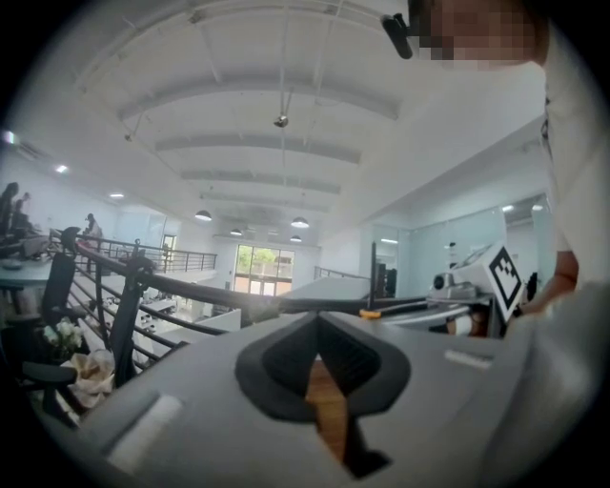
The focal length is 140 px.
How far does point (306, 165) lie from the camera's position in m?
3.575

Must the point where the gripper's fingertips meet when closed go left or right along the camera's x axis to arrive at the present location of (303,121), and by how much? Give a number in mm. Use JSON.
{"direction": "left", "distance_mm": 171}

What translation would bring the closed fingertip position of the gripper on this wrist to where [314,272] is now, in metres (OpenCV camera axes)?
(0.075, 1.229, 6.027)

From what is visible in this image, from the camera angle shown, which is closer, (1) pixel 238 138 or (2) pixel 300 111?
(2) pixel 300 111

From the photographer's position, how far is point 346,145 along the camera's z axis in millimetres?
2789

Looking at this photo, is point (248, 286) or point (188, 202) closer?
point (188, 202)

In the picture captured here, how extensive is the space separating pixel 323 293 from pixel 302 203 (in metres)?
4.090

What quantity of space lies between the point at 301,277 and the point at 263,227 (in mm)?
2738

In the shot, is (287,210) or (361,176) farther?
(287,210)

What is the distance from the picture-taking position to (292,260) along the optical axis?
20.639 feet

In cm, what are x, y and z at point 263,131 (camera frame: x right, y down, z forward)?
(-102.5, -235.4, 251.3)

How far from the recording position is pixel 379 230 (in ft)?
12.019

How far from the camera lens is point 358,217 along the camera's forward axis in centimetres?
302.7

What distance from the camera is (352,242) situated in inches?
150.32

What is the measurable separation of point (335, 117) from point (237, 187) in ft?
12.848

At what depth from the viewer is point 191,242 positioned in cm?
491.9

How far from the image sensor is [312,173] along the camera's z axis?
398.0cm

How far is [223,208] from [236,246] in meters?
1.841

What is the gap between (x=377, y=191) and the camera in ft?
7.713

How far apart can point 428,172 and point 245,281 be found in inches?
276.33

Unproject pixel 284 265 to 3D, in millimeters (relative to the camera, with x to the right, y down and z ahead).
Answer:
(-1223, 1021, 6276)

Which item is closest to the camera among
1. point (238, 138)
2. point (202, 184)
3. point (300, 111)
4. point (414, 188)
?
point (414, 188)

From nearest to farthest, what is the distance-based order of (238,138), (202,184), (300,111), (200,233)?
(300,111) → (238,138) → (202,184) → (200,233)

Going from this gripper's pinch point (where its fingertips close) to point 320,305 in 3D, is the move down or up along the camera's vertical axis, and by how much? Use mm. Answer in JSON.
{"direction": "down", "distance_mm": 266}

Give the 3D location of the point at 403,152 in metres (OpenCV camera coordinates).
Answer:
(1.321, -1.311, 1.678)

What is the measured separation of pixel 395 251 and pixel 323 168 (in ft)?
9.855

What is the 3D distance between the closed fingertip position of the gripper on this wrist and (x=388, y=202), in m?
2.342
